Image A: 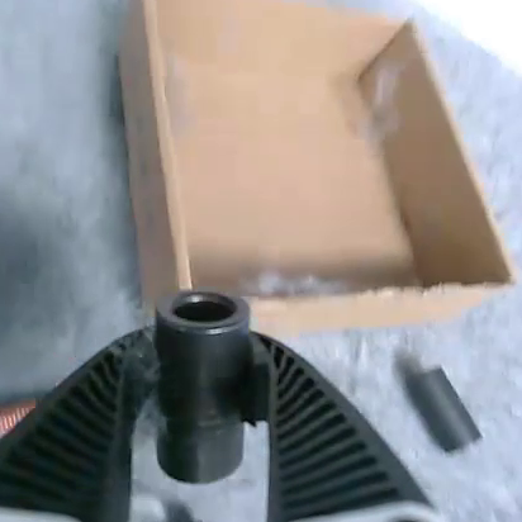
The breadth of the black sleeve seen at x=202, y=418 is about 0.02 m.
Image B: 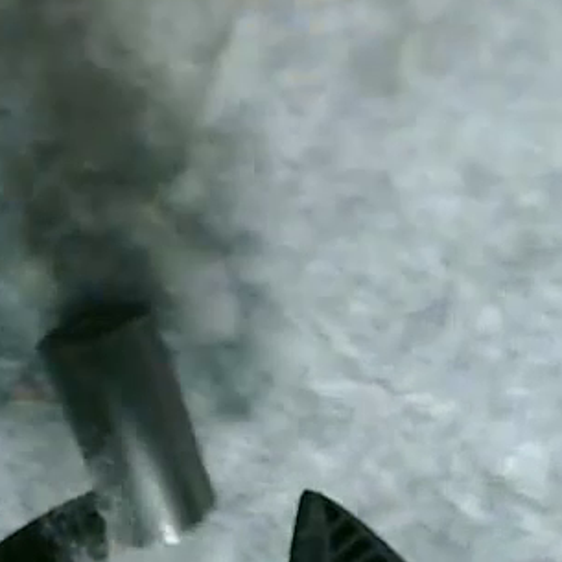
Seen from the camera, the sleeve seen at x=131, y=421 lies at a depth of 0.12 m.
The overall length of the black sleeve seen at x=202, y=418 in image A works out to 0.04 m.
